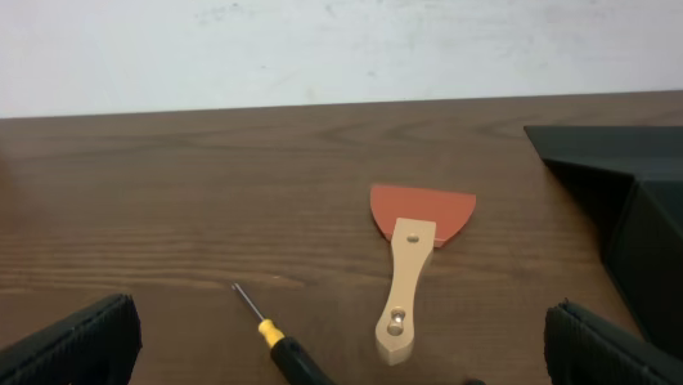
### Along the horizontal axis, is the end effector left of the screwdriver near 300,370? True or false?
False

### Which direction, right or left, would a robot push the screwdriver near 300,370 to get it to the orange-bladed scraper near 421,215?
right

### In this photo, would you say the orange-bladed scraper near 421,215 is down or up from the screwdriver near 300,370?
up

### Imagine the robot picked up the orange-bladed scraper near 421,215 and placed it at the screwdriver near 300,370. Would it have moved the object closer to the camera or farther from the camera?
closer

